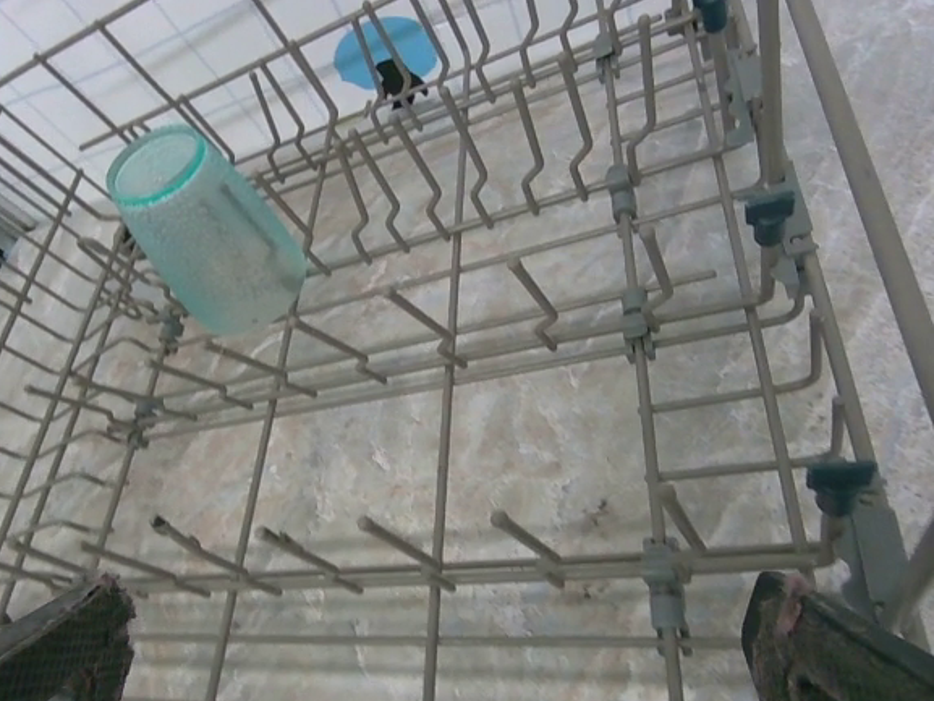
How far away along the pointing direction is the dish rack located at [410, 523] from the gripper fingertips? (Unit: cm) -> 18.2 centimetres
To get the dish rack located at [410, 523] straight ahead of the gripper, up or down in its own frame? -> down
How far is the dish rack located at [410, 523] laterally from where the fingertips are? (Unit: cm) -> left: 1.0 centimetres
